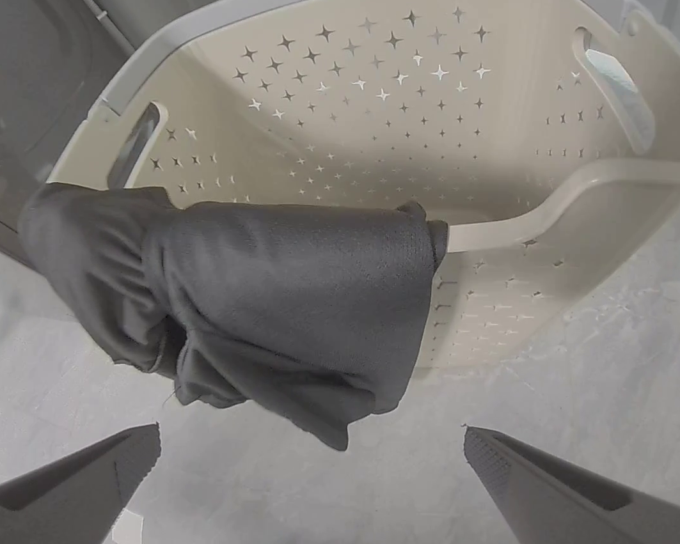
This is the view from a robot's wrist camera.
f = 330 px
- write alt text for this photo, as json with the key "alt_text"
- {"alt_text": "dark grey cloth draped over the rim of a cream plastic basket, seen from above between two gripper jaws"}
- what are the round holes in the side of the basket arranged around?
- the holes in the pattern aren't round, they're shaped like four-pointed stars.
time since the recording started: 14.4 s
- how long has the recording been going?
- 14.4 s
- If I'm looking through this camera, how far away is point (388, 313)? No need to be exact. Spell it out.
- Fourteen centimetres
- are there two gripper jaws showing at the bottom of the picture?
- yes, one on each side
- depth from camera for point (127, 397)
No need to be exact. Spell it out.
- Forty-nine centimetres
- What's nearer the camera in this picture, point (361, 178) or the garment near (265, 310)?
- The garment near (265, 310)
